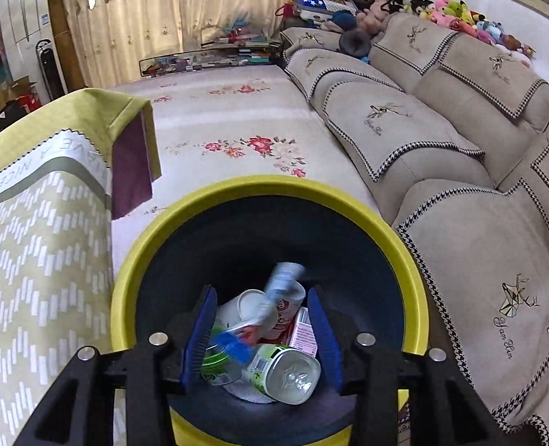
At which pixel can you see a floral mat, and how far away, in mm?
(243,128), 1149 mm

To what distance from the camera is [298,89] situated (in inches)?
60.42

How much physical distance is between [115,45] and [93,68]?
13.08 inches

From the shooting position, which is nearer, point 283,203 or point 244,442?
point 244,442

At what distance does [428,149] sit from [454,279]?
1.375ft

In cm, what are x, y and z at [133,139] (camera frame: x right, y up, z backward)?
(-24.5, 14.9, -36.9)

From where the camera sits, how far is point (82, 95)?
23.1 centimetres

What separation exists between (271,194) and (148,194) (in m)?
0.38

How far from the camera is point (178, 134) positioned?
3.615 ft

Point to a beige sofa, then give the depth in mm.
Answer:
(466,229), 486 mm

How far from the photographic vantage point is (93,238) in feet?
0.53

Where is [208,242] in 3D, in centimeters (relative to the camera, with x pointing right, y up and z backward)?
(-6.2, -1.9, -23.1)

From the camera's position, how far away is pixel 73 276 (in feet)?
0.40

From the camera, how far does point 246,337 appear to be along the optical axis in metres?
0.24

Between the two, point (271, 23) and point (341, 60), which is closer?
point (341, 60)

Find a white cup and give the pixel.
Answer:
(248,306)

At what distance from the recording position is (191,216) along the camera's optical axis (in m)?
0.20

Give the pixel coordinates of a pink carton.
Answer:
(304,330)

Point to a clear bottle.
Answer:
(284,375)

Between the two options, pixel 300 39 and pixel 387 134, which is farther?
pixel 300 39

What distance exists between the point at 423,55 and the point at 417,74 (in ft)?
0.48

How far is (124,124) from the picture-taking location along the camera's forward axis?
1.020 ft

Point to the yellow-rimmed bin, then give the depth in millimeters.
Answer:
(264, 183), 217 millimeters
